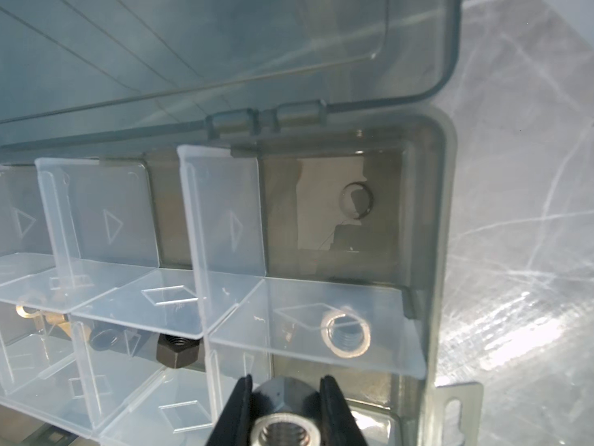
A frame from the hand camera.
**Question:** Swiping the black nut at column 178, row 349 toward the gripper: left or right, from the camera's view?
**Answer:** right

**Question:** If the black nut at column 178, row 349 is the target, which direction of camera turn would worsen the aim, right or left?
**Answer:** right

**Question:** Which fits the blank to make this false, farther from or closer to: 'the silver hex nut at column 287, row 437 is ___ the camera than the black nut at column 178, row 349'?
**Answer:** farther from

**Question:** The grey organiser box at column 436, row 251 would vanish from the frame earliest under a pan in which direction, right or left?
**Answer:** left

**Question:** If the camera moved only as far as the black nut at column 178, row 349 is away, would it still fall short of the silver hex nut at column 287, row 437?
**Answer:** no

